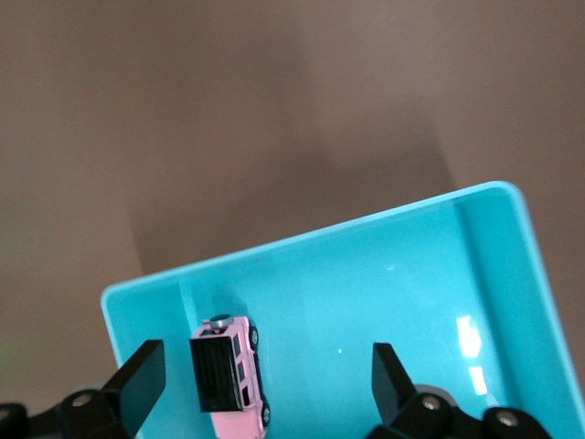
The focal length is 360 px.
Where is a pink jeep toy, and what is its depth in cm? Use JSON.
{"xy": [224, 343], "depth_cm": 31.8}
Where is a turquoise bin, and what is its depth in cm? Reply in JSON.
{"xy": [440, 278], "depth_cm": 32.6}
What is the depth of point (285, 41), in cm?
35.0
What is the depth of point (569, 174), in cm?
30.2
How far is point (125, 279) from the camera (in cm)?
39.7
